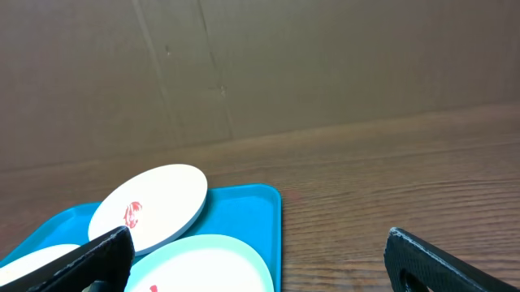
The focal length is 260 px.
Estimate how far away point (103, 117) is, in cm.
67.0
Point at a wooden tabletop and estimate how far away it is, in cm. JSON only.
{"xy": [406, 178], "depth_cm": 38.3}
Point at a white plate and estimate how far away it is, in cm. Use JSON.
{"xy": [158, 199], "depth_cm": 44.9}
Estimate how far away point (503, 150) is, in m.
0.40
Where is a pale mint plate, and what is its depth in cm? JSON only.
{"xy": [208, 259], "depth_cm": 31.8}
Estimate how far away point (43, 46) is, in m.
0.61
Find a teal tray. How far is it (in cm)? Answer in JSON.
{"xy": [263, 203], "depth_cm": 39.9}
